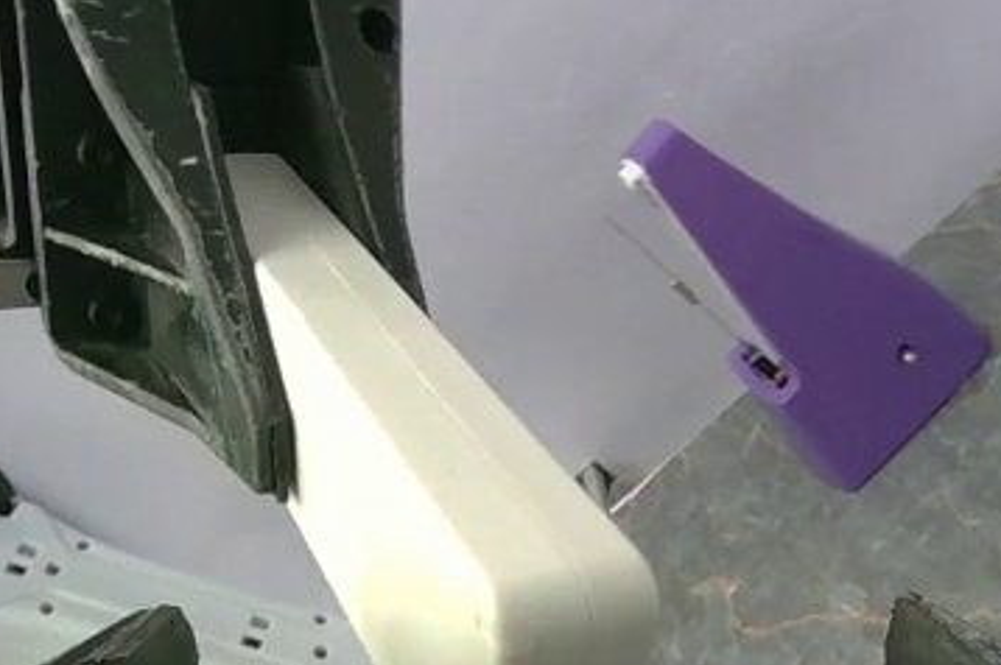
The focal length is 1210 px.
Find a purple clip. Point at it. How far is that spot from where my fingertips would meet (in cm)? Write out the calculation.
Where the fingertips would meet: pixel (533, 629), depth ≈ 14.9 cm
Purple clip: pixel (859, 347), depth ≈ 60.4 cm
Ahead = object depth − fingertip depth = 60.4 − 14.9 = 45.5 cm
Right of the fingertips ≈ 15.9 cm
Down from the fingertips ≈ -8.7 cm
Straight-line distance = √(ahead² + right² + down²) = √(45.5² + 15.9² + (-8.7)²) = 49.0 cm
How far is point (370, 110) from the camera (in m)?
0.207
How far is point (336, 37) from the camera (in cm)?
20.8
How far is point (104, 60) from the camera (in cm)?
19.1
